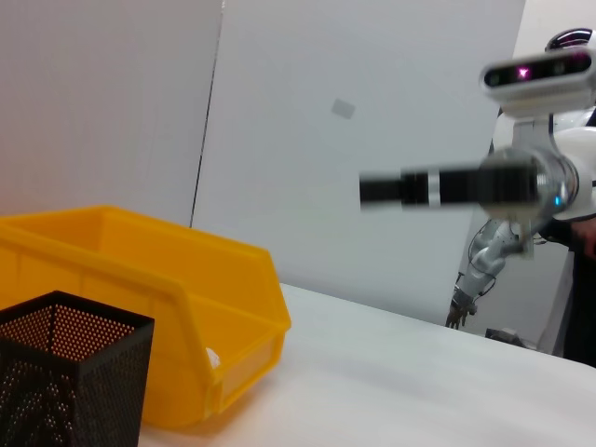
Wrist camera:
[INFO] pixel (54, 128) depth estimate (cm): 53.7
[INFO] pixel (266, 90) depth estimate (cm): 80.9
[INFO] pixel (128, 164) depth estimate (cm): 67.0
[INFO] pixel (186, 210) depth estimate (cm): 85.8
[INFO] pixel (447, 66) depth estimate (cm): 75.0
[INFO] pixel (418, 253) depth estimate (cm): 80.8
